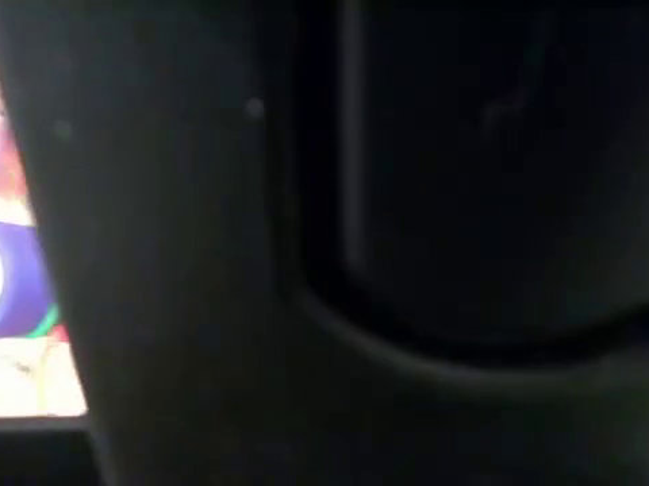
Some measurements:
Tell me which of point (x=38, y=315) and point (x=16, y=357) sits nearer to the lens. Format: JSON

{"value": "point (x=38, y=315)"}

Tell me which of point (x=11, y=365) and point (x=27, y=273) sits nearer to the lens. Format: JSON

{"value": "point (x=27, y=273)"}

